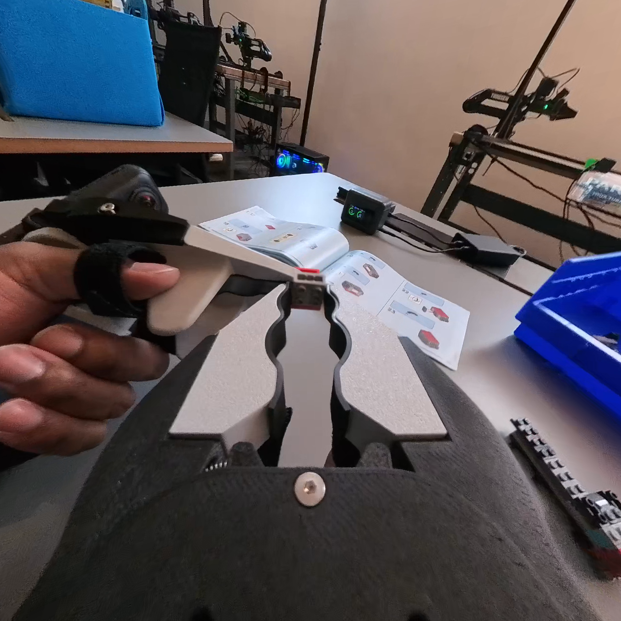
Operator: The point at (548,41) is how far from the camera?
(A) 201.8 centimetres
(B) 100.0 centimetres
Robot: B
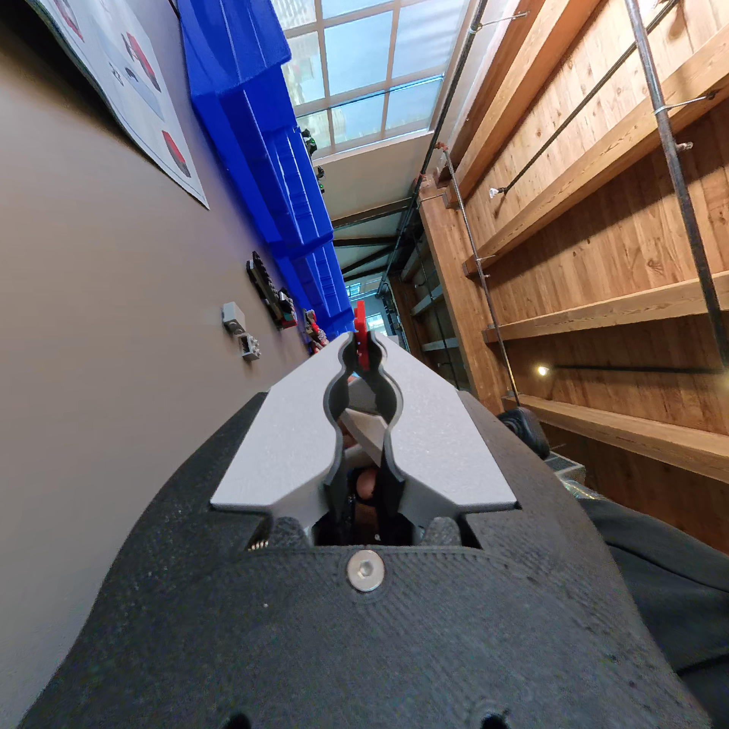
Operator: The point at (89,354) is how far from the camera?
(A) 6.0 centimetres
(B) 3.8 centimetres
(C) 2.4 centimetres
(D) 9.6 centimetres
Robot: D
